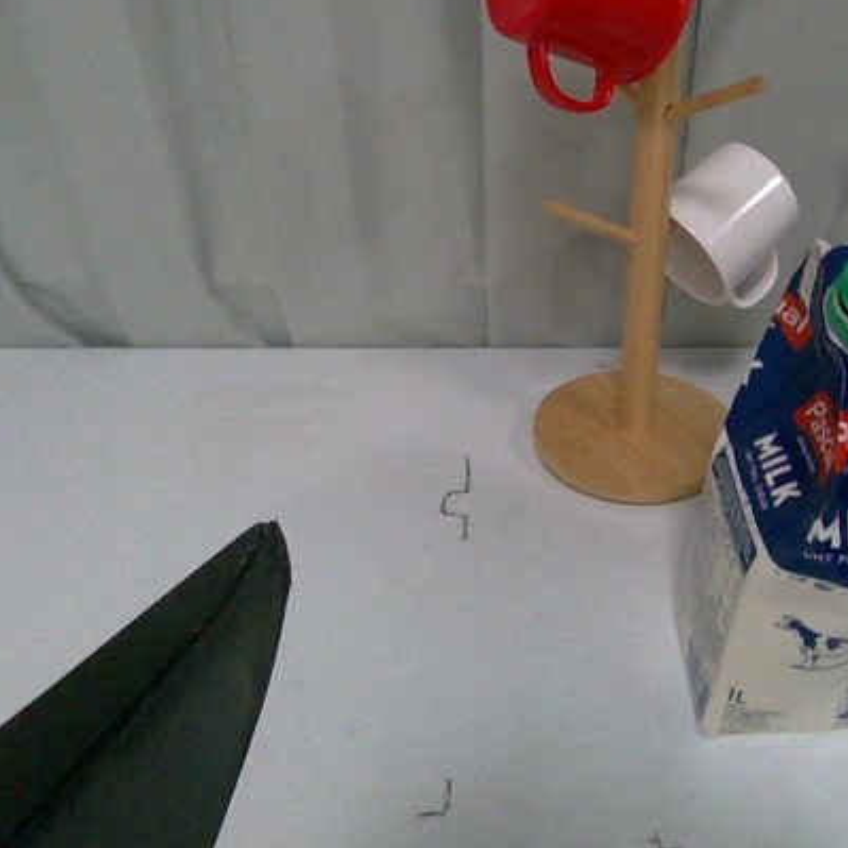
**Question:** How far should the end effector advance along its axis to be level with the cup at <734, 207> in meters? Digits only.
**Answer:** 0.365

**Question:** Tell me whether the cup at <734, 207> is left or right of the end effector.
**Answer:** right

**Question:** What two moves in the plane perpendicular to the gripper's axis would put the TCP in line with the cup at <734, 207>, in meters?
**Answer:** 0.097 right, 0.093 down

